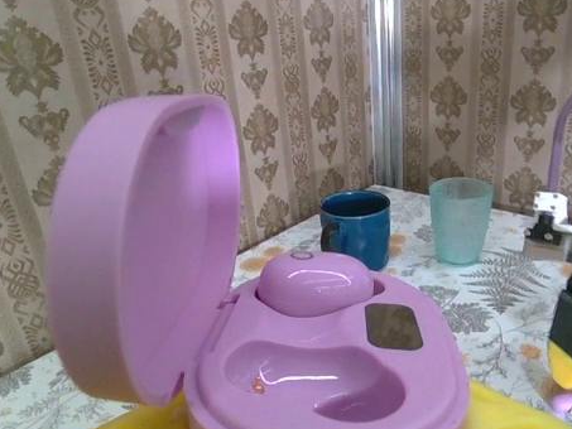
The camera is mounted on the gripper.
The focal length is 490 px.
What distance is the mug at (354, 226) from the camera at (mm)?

roughly 580 mm

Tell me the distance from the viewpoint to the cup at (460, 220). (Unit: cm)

roughly 58 cm

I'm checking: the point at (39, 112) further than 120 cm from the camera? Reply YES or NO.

NO

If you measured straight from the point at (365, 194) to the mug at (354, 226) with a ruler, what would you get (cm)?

roughly 8 cm

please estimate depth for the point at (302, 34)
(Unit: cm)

roughly 74 cm

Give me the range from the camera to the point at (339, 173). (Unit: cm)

roughly 87 cm

